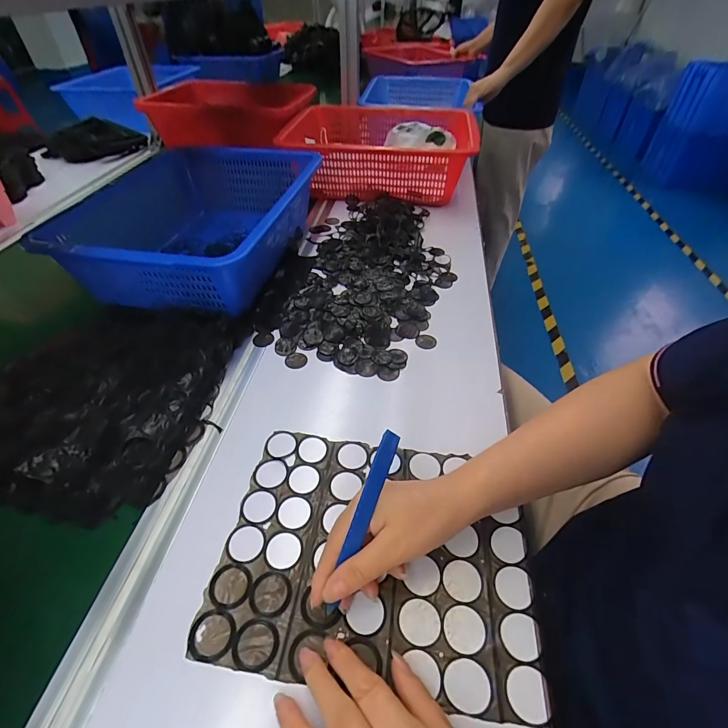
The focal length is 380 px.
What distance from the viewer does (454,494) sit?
0.926 ft

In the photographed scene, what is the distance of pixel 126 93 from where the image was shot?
971mm

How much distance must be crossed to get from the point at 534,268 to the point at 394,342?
1.76 m

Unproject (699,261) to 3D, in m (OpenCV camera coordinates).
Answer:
(1.737, -0.528, 1.977)

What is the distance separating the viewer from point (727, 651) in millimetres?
172

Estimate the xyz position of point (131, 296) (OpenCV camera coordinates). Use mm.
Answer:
(-318, -92, 522)

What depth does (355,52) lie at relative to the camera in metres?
0.81

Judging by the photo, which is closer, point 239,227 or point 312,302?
point 312,302

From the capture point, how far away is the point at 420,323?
53.4 centimetres

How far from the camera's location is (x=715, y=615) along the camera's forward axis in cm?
18.0

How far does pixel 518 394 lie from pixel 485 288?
178 mm

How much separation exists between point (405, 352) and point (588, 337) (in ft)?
4.66

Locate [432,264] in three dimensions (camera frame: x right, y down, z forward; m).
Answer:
(0.114, -0.165, 0.634)

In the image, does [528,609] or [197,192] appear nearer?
[528,609]

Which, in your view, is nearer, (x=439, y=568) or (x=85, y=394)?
(x=439, y=568)

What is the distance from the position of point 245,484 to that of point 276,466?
0.03 metres

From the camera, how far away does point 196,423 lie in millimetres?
409

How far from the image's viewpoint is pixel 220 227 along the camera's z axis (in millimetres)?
717

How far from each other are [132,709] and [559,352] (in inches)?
63.01

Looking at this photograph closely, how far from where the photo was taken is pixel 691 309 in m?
1.69

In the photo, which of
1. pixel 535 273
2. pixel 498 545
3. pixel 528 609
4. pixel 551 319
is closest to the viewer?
pixel 528 609

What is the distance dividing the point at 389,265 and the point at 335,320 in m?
0.17

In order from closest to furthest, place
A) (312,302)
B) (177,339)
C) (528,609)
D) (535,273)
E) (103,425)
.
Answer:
1. (528,609)
2. (103,425)
3. (177,339)
4. (312,302)
5. (535,273)
